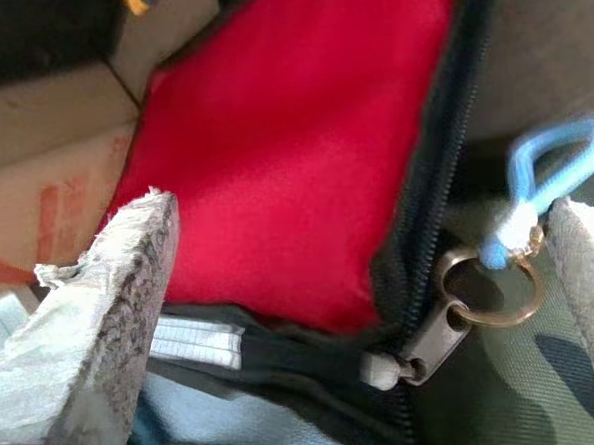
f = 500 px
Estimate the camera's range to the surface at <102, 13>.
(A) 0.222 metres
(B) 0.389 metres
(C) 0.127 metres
B

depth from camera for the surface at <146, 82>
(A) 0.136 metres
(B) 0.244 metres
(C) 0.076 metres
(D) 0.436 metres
D

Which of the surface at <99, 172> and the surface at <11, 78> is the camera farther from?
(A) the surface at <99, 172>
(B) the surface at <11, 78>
A

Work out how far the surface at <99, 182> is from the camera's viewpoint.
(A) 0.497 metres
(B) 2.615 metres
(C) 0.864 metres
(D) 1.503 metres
A

